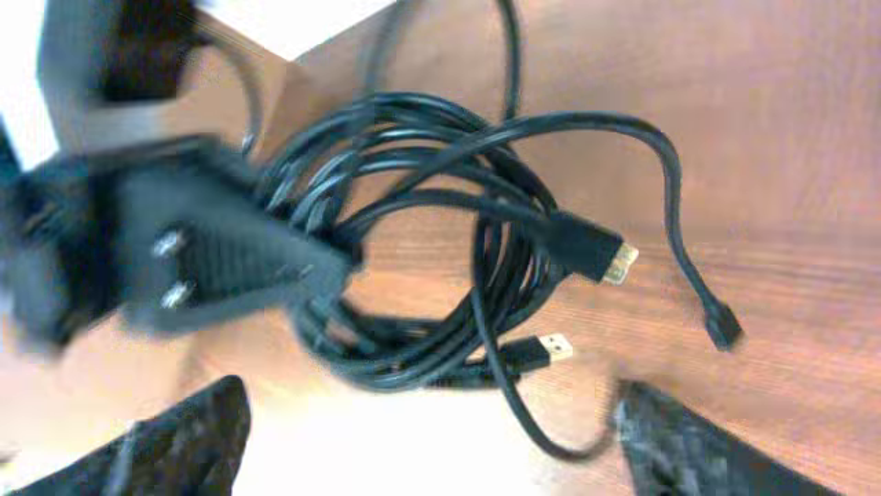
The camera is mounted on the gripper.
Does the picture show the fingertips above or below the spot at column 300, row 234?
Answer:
In the picture, the fingertips are below the spot at column 300, row 234.
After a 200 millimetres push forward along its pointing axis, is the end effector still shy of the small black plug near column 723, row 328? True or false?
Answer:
False.
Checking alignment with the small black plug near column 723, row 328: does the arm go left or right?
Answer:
That's right.
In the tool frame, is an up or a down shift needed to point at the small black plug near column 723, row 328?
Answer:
It's down in the gripper's frame.
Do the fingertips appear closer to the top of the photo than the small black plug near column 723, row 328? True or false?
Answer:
False.
